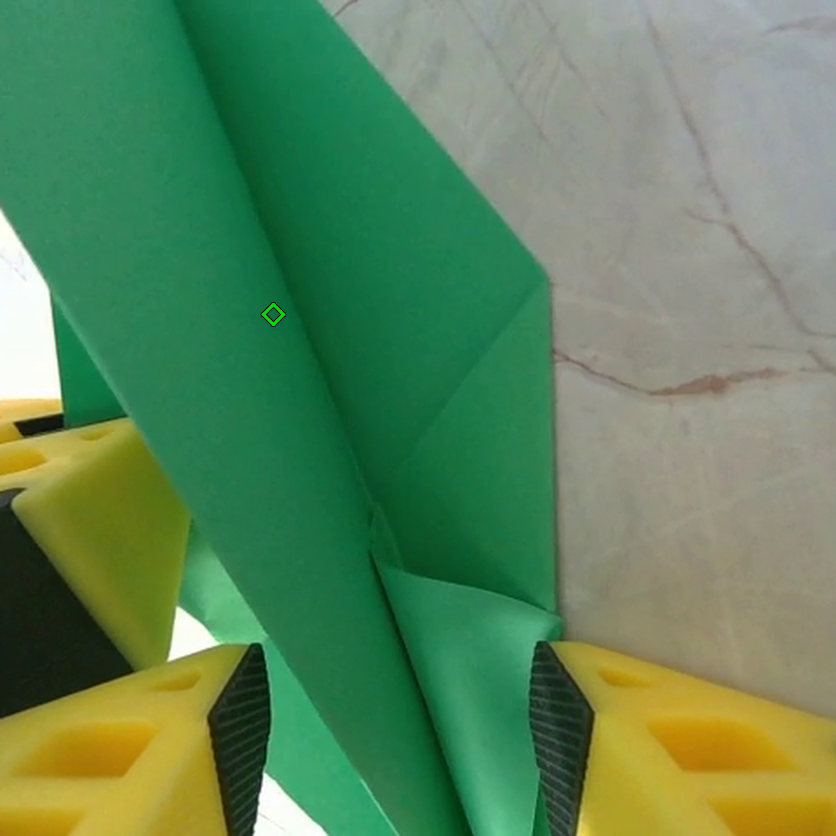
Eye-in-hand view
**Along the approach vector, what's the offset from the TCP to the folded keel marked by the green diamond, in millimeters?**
33 mm

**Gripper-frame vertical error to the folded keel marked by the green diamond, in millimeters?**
Up 41 mm

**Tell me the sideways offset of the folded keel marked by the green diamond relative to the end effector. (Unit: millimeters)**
Left 19 mm

